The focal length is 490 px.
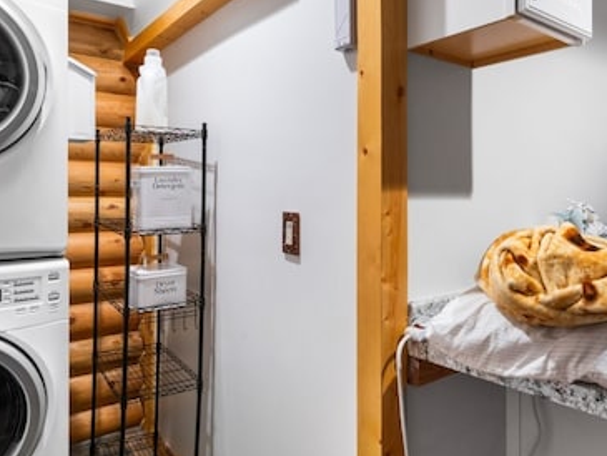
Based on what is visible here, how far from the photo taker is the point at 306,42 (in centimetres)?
143

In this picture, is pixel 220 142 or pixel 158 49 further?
pixel 158 49

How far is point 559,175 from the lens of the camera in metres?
1.73

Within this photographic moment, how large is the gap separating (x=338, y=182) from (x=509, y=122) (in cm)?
61

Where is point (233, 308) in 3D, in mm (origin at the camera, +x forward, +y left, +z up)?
(1884, 259, -303)

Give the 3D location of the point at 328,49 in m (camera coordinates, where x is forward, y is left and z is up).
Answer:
(1.34, -0.07, 0.49)

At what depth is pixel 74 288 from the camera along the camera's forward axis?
259 cm

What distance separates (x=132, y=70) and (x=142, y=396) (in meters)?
1.81

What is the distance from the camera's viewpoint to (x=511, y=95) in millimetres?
1513

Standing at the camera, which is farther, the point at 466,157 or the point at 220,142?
the point at 220,142

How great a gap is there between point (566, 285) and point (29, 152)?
149 cm

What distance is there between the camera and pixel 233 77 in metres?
1.83

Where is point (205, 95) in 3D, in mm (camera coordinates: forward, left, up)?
(2048, 400, 545)

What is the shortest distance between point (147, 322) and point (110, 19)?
1658mm

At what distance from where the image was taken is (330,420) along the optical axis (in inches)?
54.8

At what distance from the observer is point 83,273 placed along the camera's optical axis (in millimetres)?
2636

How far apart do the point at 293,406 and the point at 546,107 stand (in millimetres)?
1306

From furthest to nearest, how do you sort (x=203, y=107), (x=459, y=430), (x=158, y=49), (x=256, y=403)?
(x=158, y=49), (x=203, y=107), (x=256, y=403), (x=459, y=430)

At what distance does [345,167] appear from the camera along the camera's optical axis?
131 cm

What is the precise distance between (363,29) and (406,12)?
11 cm

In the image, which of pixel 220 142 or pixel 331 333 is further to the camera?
pixel 220 142

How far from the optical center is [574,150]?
1805mm

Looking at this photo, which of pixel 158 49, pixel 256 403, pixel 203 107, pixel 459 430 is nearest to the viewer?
pixel 459 430
